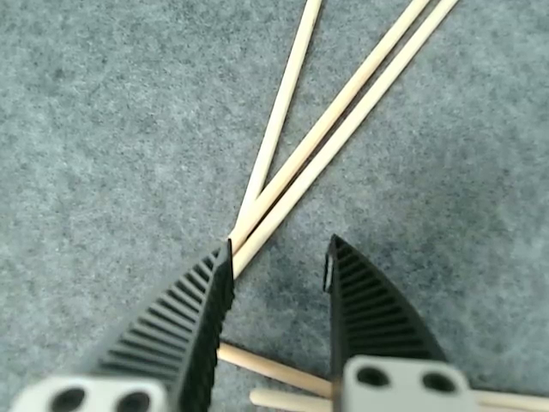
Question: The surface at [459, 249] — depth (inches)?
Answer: 6.1

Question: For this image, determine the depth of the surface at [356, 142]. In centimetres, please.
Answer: 15.9

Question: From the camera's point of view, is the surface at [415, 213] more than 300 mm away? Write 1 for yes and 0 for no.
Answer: 0

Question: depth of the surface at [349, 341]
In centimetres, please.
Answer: 8.7

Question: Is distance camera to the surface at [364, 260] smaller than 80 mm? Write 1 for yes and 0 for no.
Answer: 0

